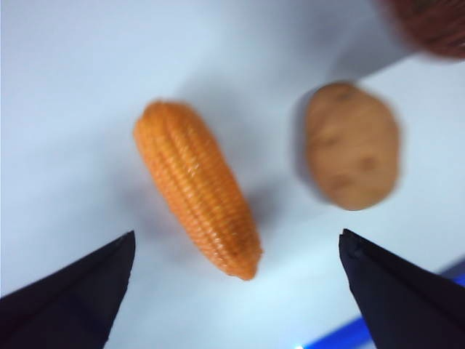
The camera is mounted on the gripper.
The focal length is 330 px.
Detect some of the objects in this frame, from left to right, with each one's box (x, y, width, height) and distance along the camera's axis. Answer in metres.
- orange corn cob: [134, 102, 128, 178]; 0.208 m
- brown potato: [306, 83, 94, 127]; 0.220 m

